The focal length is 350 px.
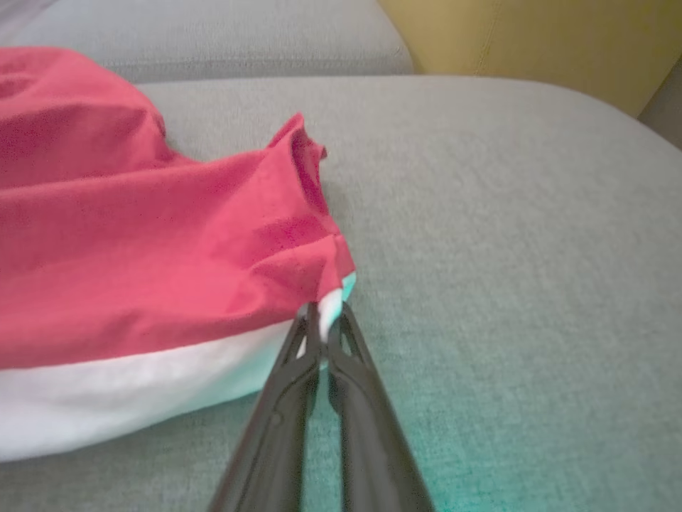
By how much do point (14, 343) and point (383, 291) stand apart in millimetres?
120

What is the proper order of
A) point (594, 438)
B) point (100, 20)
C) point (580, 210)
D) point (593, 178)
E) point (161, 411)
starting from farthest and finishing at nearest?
point (100, 20), point (593, 178), point (580, 210), point (594, 438), point (161, 411)

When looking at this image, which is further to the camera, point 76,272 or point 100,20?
point 100,20

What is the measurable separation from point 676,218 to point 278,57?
406 mm

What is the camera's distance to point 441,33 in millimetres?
497

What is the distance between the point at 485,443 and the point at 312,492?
0.182ft

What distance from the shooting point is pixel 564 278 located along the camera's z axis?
15.6 cm

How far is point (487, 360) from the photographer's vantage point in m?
0.125

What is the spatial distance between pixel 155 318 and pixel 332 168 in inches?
4.98

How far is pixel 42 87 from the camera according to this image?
193 mm

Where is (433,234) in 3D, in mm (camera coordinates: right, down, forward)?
(42, -10, 165)

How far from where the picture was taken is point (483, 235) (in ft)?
0.552

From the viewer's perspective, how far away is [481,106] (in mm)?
274

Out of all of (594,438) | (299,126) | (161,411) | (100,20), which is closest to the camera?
(161,411)

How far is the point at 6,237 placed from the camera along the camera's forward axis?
114 millimetres

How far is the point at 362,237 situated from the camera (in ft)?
0.520

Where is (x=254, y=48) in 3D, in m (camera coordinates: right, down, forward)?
(-0.102, -0.244, 0.425)

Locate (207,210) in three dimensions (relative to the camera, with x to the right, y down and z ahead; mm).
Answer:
(-55, -19, 143)

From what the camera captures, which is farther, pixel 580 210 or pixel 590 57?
pixel 590 57

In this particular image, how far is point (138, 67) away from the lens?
0.405m

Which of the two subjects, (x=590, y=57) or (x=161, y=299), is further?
(x=590, y=57)

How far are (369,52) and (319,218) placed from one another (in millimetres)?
402

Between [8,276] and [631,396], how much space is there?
222 mm
